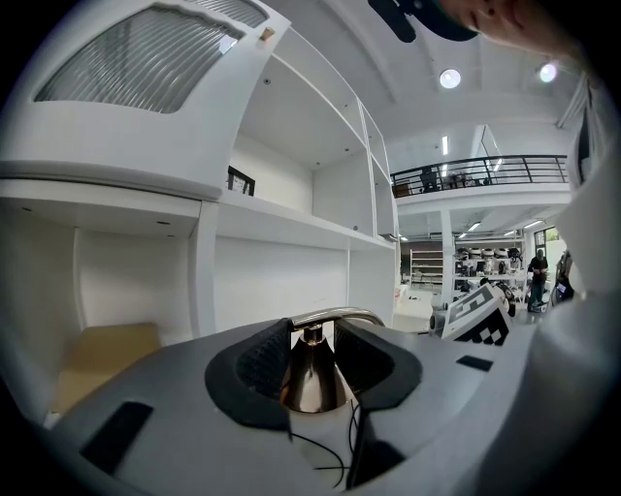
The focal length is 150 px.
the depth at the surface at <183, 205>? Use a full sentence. The estimated depth of the surface at <183, 205> from the camera is 9.6 centimeters.
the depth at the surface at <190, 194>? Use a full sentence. The estimated depth of the surface at <190, 194> from the camera is 9.6 centimeters.
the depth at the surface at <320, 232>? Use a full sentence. The estimated depth of the surface at <320, 232> from the camera is 26.5 centimeters.
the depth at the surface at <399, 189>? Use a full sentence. The estimated depth of the surface at <399, 189> from the camera is 363.5 centimeters.
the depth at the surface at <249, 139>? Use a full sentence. The estimated depth of the surface at <249, 139> from the camera is 36.7 centimeters.
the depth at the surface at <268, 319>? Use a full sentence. The estimated depth of the surface at <268, 319> from the camera is 41.1 centimeters.
